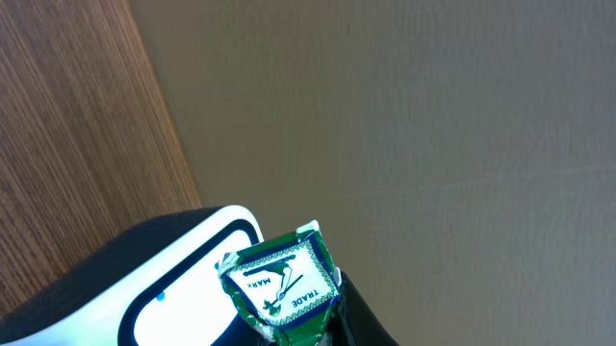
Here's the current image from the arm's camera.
[request] need distance the spot at (x=133, y=182) to the spot at (x=381, y=145)
(Unit: centimeters)
[reply] roughly 18.9 centimetres
[request] For this image, determine the depth of the spot at (x=314, y=166). (Unit: centimeters)
[reply] Roughly 26.5 centimetres from the viewpoint.
[request] distance from the spot at (x=133, y=146) to the spot at (x=257, y=207)? (Unit: centimeters)
[reply] Somewhere around 11.4 centimetres.
